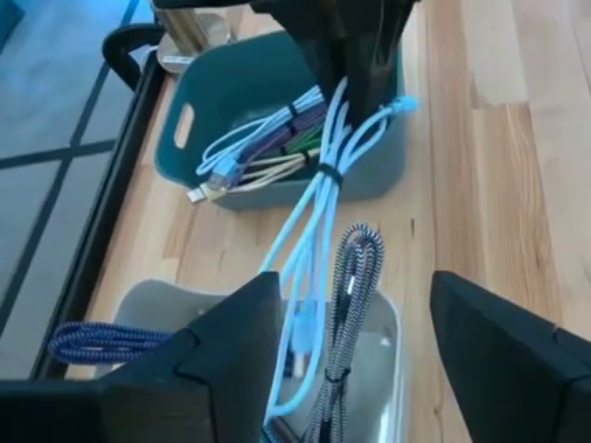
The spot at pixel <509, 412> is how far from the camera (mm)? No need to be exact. 70 millimeters
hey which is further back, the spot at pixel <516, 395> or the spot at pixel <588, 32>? the spot at pixel <588, 32>
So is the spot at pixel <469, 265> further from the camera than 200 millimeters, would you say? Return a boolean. true
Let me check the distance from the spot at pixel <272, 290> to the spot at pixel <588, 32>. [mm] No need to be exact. 404 millimeters
